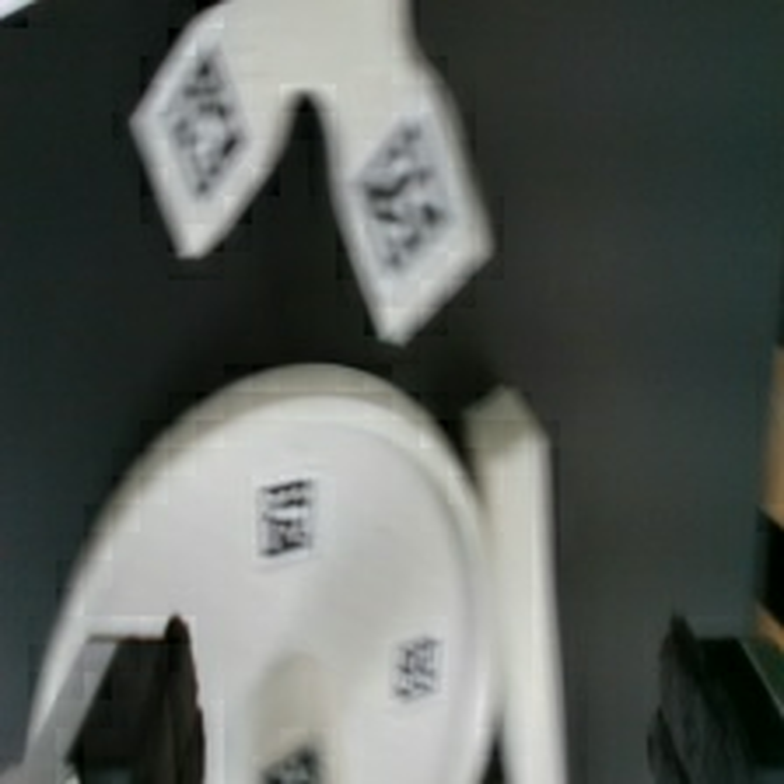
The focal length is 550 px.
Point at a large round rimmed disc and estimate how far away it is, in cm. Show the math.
Position in the image: (313, 533)
Edge pixels: (78, 575), (484, 575)
Span in the image = 484 - 78 = 406 px
Physical span ~ 17.1 cm
Depth = focal length * physical span / span in the image = 550 * 17.1 / 406 = 23.2 cm
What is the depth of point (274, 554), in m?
0.243
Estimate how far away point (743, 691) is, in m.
0.073
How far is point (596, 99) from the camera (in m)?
0.245
